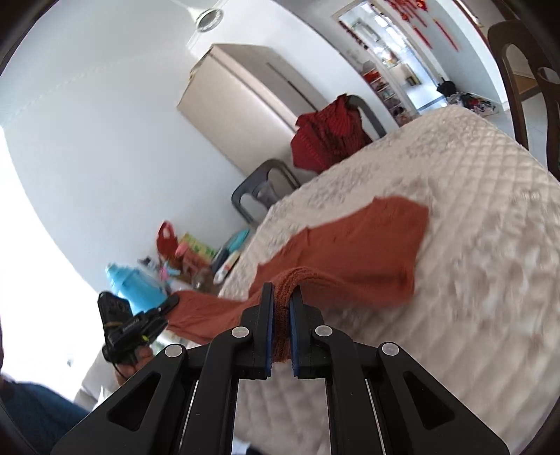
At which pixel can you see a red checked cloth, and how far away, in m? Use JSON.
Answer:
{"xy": [326, 137], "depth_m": 0.855}

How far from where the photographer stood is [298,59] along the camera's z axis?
1.470 meters

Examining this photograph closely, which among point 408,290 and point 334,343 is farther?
point 408,290

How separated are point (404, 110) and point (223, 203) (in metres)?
2.807

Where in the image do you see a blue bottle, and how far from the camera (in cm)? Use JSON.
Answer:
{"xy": [136, 283], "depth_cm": 62.0}

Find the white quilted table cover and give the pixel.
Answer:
(489, 245)

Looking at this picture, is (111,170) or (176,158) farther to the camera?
(176,158)

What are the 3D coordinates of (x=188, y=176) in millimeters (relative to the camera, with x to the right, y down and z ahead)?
(-550, -362, 1212)

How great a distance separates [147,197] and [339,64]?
1.866 meters

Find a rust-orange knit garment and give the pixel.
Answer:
[363, 242]

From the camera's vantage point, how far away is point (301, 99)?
1266mm

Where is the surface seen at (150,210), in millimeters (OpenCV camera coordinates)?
(-687, -131, 1013)

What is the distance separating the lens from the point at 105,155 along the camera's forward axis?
899mm

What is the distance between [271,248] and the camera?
0.580m

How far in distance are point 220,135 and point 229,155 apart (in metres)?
0.158

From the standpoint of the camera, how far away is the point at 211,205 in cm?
124.5

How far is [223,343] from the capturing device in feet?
0.230

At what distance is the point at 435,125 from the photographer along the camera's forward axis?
36.1cm

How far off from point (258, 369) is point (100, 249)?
115.9cm

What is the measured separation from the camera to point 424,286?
17.9 cm

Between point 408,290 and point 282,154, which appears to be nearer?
point 408,290
